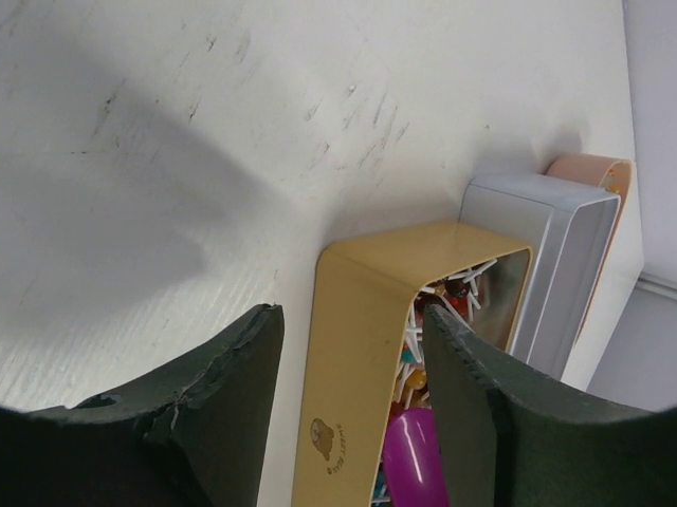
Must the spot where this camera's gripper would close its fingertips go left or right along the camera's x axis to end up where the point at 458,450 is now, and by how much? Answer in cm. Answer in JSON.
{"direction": "right", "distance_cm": 2.1}

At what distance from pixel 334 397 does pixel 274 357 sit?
82mm

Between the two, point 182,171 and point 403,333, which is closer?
point 182,171

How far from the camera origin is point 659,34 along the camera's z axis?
36.1 cm

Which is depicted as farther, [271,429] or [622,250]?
[622,250]

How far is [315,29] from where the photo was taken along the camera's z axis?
0.538ft

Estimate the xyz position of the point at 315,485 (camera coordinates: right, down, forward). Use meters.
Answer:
(-0.011, 0.119, 0.233)

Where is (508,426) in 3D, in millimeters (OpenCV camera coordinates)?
(24, 25, 64)

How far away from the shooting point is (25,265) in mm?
125

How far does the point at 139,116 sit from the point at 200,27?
0.105ft

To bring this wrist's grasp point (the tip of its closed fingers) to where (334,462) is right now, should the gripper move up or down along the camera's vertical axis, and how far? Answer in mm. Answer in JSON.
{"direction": "down", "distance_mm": 80}

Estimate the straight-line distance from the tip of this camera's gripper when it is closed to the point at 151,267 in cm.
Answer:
6.6

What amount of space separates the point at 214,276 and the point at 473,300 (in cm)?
16.2

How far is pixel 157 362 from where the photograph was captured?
163 millimetres

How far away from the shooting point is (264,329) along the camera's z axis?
122 mm

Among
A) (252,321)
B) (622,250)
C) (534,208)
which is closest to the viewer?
(252,321)

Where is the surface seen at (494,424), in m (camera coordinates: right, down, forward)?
(0.024, 0.026, 0.069)

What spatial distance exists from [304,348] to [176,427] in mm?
154

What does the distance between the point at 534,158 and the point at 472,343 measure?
0.869 feet

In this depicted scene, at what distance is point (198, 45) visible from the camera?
137mm

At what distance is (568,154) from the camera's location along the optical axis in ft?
1.17

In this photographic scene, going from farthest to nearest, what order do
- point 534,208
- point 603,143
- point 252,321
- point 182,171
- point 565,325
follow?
point 603,143 > point 565,325 > point 534,208 > point 182,171 > point 252,321

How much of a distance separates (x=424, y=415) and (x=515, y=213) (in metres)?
0.12

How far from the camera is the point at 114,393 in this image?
0.256 feet

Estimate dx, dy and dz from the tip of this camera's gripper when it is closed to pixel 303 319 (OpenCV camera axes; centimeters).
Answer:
(-2.0, 1.0, 6.0)

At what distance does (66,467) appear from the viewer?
0.05 m
